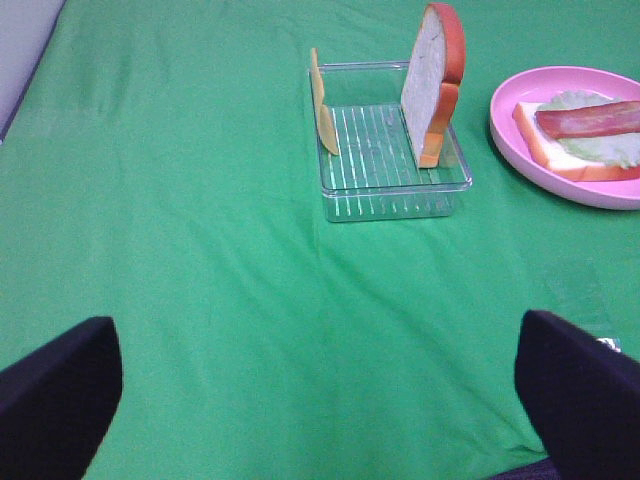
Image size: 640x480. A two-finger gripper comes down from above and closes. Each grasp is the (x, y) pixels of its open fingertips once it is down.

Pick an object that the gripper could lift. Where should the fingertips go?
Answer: [[304, 143], [340, 141]]

